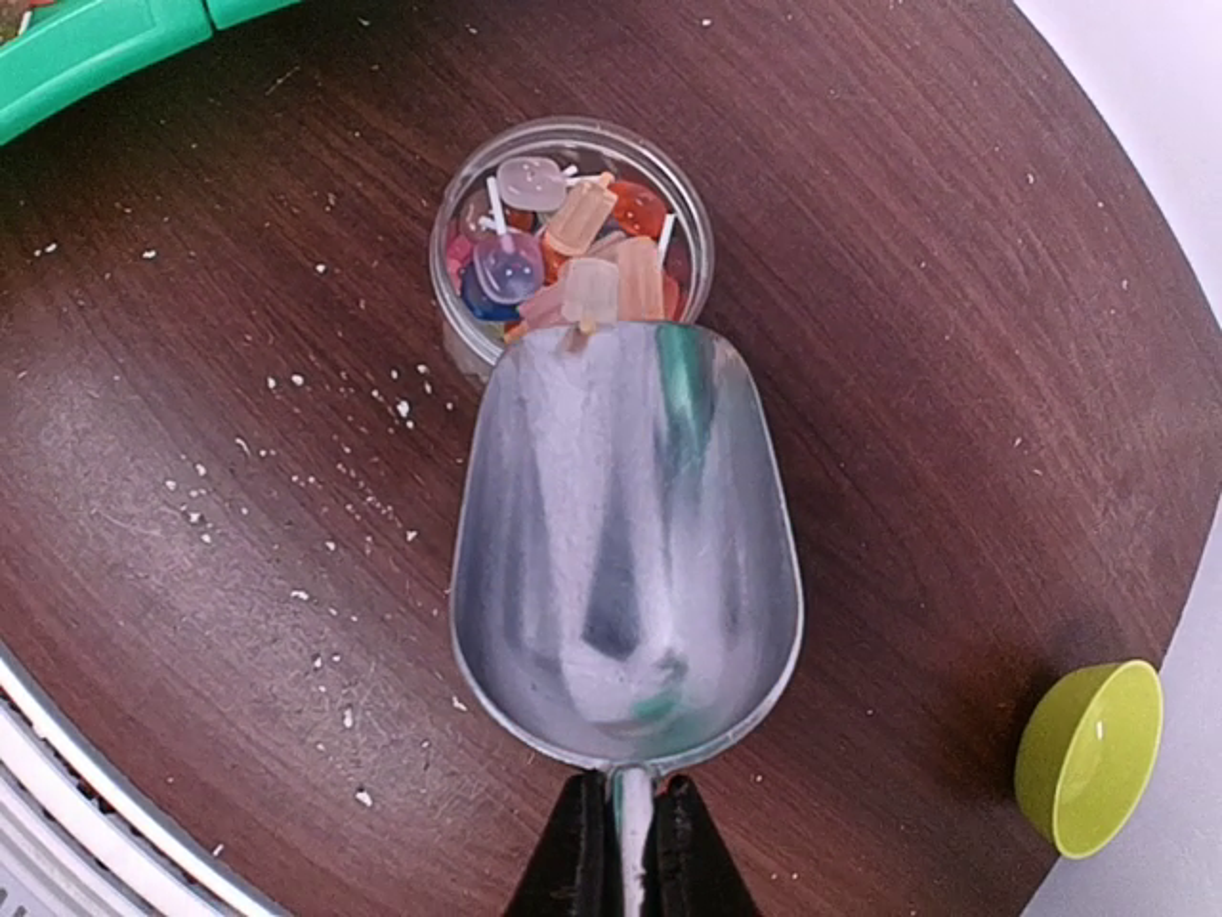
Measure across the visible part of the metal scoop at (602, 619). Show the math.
True size ≈ 5.8 cm
Edge pixels: (452, 631), (801, 605)
Apparent size = sqrt((801 - 452)^2 + (631 - 605)^2) = 350 px
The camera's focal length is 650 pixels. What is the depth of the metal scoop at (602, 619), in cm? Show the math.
Distance = focal length * true size / apparent size = 650 * 5.8 / 350 = 10.8 cm
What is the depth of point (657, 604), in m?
0.098
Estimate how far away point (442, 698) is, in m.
0.215
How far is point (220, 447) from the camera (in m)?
0.199
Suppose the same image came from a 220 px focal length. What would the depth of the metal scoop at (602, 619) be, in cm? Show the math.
Distance = focal length * true size / apparent size = 220 * 5.8 / 350 = 3.6 cm
